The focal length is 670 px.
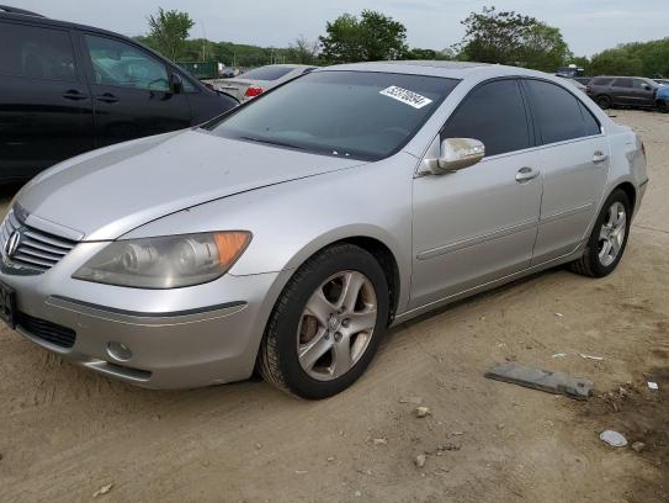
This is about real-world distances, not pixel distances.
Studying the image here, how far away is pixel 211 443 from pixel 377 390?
0.84 m

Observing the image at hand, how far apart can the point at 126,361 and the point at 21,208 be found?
98 cm

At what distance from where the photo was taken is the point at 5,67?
5591 mm

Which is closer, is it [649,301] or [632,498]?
[632,498]

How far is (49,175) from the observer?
3.25 metres

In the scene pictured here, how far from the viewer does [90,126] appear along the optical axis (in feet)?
19.9

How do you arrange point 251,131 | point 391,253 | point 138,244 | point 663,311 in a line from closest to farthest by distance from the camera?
point 138,244 < point 391,253 < point 251,131 < point 663,311

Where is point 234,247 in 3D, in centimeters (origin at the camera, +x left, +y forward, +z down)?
(38, 250, -2)

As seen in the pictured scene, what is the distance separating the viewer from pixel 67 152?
5959 mm

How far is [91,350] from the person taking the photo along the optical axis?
2490 millimetres

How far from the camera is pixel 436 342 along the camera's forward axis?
143 inches

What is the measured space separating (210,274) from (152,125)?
4.49 m

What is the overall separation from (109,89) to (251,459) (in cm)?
467

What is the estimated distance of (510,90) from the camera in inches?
155

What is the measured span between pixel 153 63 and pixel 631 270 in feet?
15.7

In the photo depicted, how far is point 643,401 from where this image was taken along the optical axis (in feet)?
10.5

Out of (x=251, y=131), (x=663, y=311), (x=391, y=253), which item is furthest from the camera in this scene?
(x=663, y=311)

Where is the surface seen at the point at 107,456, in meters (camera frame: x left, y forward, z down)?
(0.86, 2.52, 0.78)

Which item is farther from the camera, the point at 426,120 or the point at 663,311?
the point at 663,311

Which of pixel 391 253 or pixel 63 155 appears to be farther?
pixel 63 155

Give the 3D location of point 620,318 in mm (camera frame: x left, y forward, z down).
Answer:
(-1772, 4191, 415)

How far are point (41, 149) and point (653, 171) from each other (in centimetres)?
884

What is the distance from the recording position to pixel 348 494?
2.40 m
